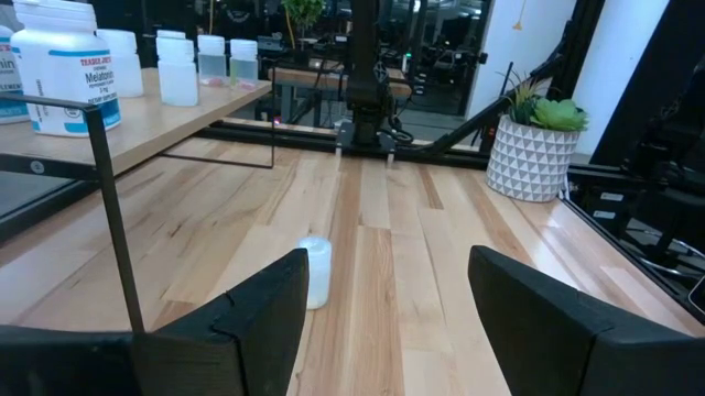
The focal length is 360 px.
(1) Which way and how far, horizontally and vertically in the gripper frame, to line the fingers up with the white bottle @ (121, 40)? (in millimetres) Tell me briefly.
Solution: It's 244 millimetres left and 87 millimetres up.
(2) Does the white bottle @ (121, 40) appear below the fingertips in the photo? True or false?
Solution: False.
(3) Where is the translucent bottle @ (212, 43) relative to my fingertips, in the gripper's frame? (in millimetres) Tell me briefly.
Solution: Go 185 millimetres left, 89 millimetres up and 369 millimetres forward.
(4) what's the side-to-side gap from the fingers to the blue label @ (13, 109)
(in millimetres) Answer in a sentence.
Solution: The off-center distance of the blue label @ (13, 109) from the gripper centerline is 249 millimetres left.
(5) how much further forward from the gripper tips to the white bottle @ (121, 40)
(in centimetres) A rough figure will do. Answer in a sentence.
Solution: In the gripper's forward direction, the gap from the tips to the white bottle @ (121, 40) measures 29 centimetres.
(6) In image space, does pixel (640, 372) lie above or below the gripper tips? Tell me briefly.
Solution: In the picture, pixel (640, 372) is below the gripper tips.
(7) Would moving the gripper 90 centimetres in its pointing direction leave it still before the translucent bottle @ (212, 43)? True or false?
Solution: false
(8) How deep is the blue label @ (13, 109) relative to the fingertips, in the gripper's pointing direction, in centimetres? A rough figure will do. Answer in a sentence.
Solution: The blue label @ (13, 109) lies ahead of the gripper tips, along the gripper axis, by 16 centimetres.
